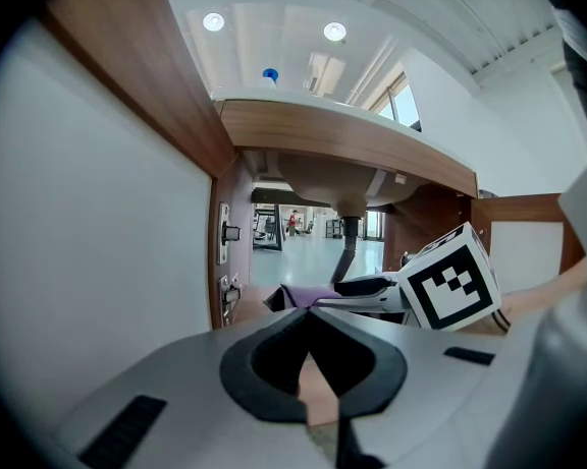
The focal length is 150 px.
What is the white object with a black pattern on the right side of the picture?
It is a white cube with a black-and-white square marker on its face.

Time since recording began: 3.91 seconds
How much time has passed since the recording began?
3.91 seconds have passed since the recording began.

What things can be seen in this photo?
In view are a wooden cabinet with open doors, the underside of a sink with a drain pipe, a purple cloth, a cube with a black-and-white marker, black gripper fingers, and ceiling lights.

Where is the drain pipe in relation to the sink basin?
The drain pipe is under the sink basin, hanging down from it.

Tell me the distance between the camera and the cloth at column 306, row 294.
About 0.209 m.

